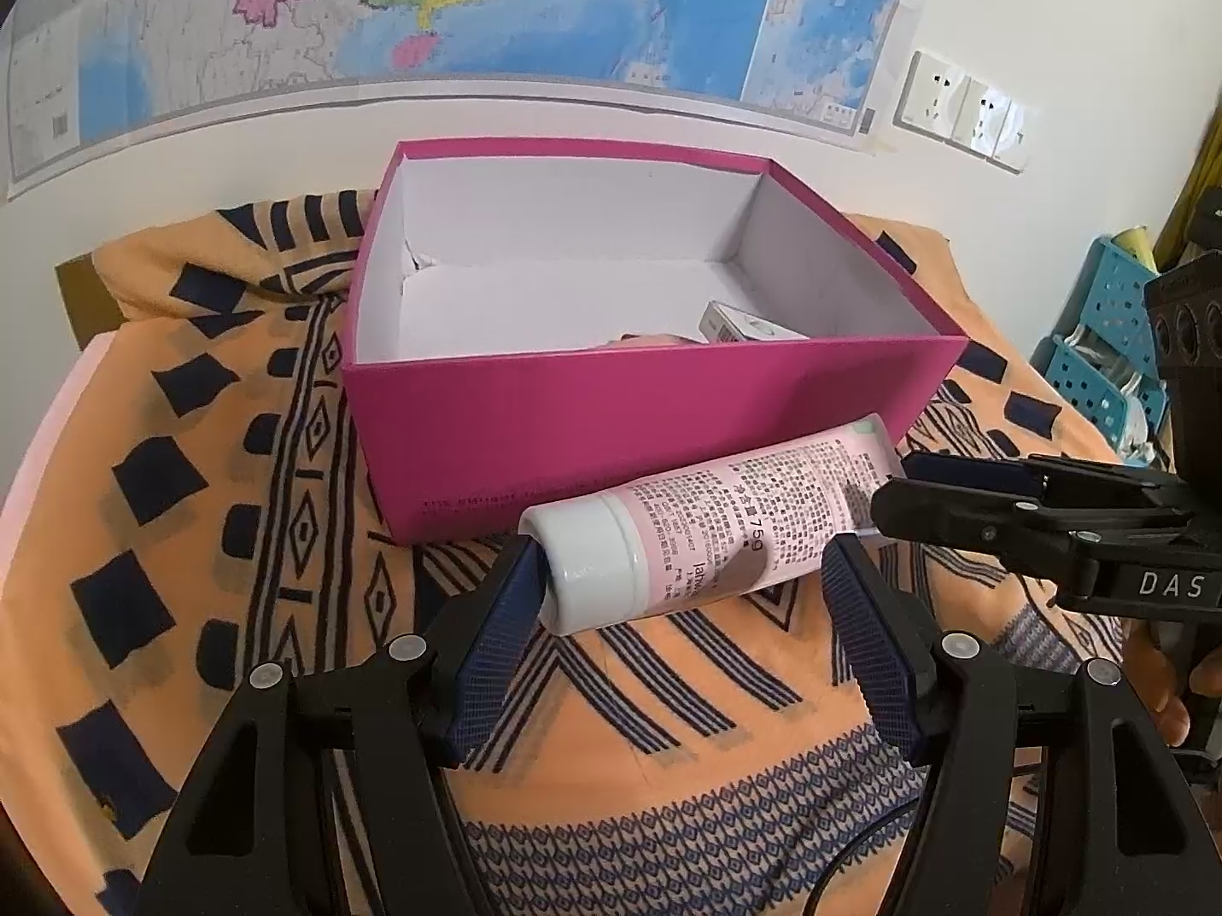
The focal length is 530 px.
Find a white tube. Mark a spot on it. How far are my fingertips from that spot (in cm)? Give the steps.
Where the fingertips would meet: at (684, 543), depth ≈ 13.1 cm
White tube: at (675, 539), depth ≈ 12.2 cm
Ahead = object depth − fingertip depth = 12.2 − 13.1 = -0.9 cm
Right of the fingertips ≈ -0.2 cm
Down from the fingertips ≈ -0.3 cm
Total distance = √(ahead² + right² + down²) = √((-0.9)² + (-0.2)² + (-0.3)²) = 1.0 cm
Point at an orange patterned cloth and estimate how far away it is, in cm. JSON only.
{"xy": [690, 760], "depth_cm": 16.9}
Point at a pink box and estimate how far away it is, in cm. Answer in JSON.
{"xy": [505, 254], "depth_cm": 37.7}
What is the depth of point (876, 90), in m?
0.43
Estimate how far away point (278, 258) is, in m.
0.30
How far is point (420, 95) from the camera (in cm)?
31.2
